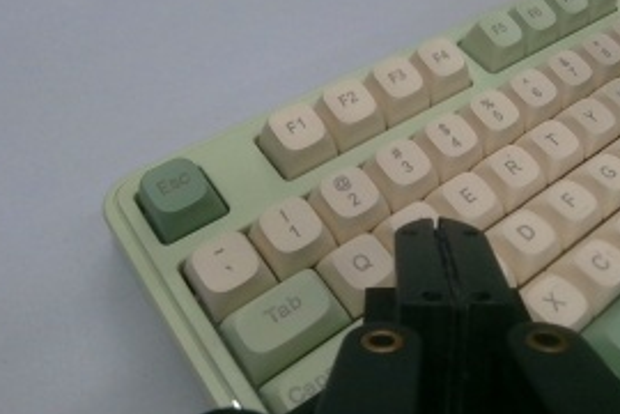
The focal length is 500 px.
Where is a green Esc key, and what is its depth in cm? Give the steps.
Position in the image: (175, 192)
Edges: (158, 165), (196, 228)
Size in the image = sqrt((196 - 158)^2 + (228 - 165)^2) = 74 px
Physical size ≈ 1.9 cm
Depth = focal length * physical size / size in the image = 500 * 1.9 / 74 = 12.8 cm
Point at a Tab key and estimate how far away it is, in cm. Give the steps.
Position in the image: (281, 309)
Edges: (237, 356), (328, 294)
Size in the image = sqrt((328 - 237)^2 + (356 - 294)^2) = 110 px
Physical size ≈ 2.6 cm
Depth = focal length * physical size / size in the image = 500 * 2.6 / 110 = 11.8 cm
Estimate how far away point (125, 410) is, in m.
0.135
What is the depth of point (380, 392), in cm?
6.2
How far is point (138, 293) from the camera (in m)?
0.156
